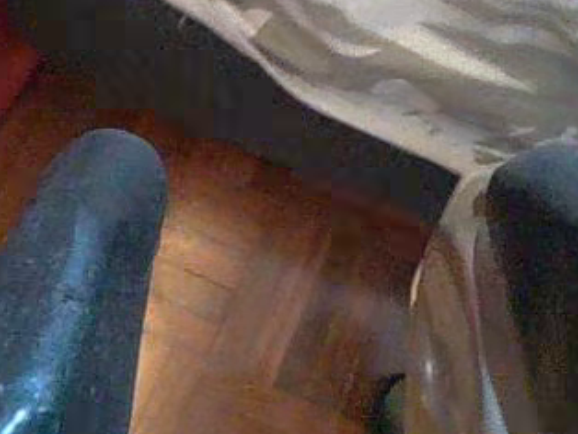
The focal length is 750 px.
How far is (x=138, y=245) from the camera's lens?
0.274 feet

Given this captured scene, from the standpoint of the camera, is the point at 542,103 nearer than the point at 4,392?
No

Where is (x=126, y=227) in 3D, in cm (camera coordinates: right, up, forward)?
(-1.7, -0.1, 7.8)

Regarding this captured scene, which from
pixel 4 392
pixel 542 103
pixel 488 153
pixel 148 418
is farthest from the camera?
pixel 148 418

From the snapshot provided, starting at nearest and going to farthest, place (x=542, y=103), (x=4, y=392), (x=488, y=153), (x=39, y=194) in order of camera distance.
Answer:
(x=4, y=392) < (x=39, y=194) < (x=542, y=103) < (x=488, y=153)

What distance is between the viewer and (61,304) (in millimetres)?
64

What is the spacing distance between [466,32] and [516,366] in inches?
8.17

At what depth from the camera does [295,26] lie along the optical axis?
0.317m

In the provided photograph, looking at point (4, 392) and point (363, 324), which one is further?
point (363, 324)

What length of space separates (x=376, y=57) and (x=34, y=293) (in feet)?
0.870

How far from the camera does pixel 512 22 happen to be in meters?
0.265

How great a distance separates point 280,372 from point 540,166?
0.483 metres

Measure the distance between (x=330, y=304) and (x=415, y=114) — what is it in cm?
25.0

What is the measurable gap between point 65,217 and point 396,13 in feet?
0.762

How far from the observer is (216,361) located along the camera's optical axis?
0.560 meters

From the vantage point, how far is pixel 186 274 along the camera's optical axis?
0.575 meters

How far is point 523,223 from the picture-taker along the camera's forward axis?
3.69 inches

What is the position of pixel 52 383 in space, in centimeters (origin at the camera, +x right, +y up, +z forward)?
(-1.9, -1.3, 5.9)

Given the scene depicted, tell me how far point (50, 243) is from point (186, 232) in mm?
516

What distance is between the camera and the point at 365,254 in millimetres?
582

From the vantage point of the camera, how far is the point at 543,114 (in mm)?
315

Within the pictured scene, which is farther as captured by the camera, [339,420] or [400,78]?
[339,420]

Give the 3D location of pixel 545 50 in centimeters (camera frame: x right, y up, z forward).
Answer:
(9.6, 6.3, 27.5)
